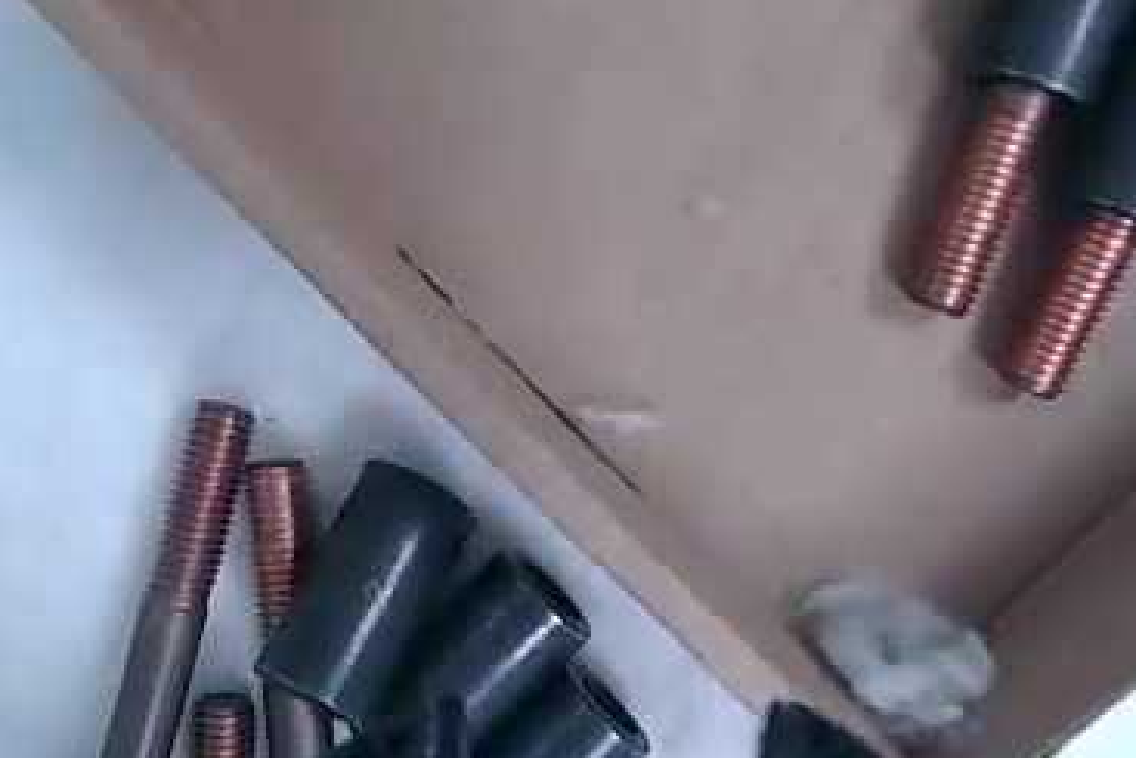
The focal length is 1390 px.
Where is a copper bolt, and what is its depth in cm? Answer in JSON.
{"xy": [992, 174], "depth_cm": 18.6}
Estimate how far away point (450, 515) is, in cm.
19.4
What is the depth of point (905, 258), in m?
0.196
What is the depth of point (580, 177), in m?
0.194
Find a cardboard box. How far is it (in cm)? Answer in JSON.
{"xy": [574, 91], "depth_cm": 19.2}
